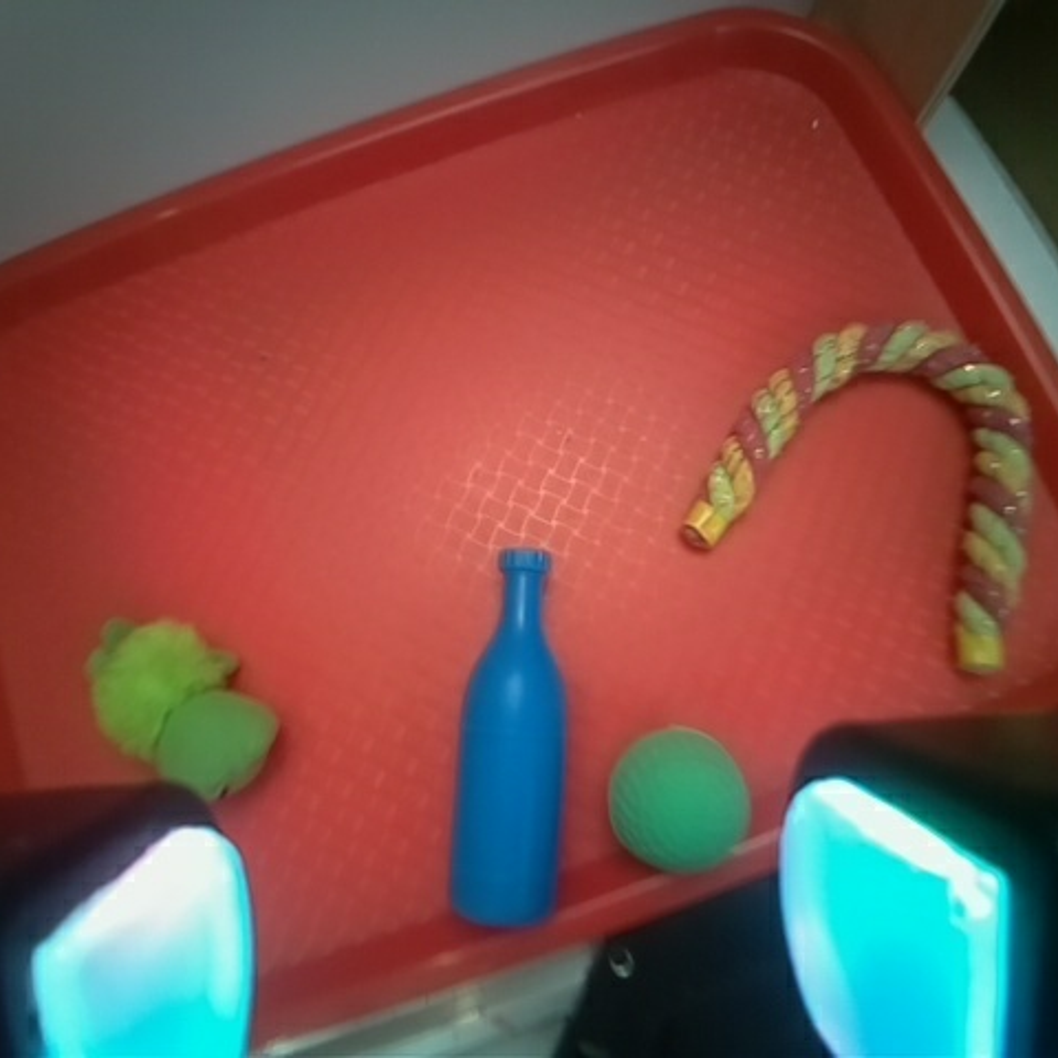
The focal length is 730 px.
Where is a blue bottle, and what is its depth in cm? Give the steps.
Position in the image: (516, 704)
Edges: (500, 924), (528, 552)
Size in the image = sqrt((528 - 500)^2 + (924 - 552)^2) = 373 px
True size: about 11.0 cm
Depth = focal length * true size / size in the image = 730 * 11.0 / 373 = 21.5 cm
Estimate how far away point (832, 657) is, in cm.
24.5
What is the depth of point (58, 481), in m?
0.263
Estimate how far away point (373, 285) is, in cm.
27.7
